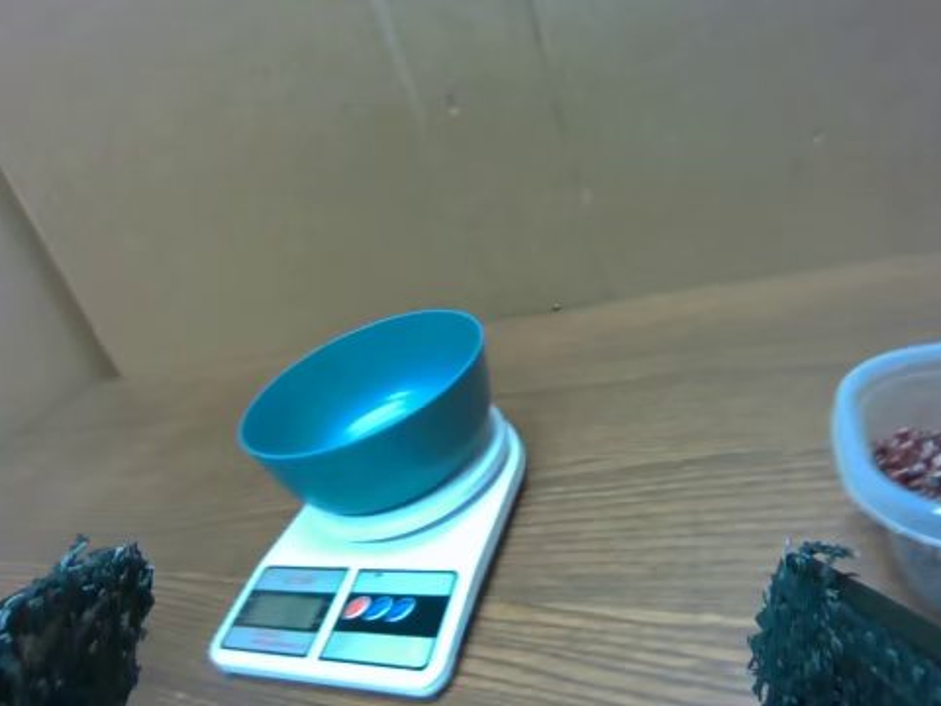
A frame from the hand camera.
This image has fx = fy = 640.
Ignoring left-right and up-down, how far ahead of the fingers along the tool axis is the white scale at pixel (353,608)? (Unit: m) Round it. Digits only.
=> 0.19
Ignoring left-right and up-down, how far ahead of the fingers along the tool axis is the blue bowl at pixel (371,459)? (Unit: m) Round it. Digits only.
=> 0.22
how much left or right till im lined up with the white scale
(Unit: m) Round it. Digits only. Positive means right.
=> -0.06
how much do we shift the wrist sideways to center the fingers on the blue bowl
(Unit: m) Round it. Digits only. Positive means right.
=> -0.05
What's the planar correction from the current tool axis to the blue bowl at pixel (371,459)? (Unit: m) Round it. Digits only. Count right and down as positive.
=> -0.05, 0.13
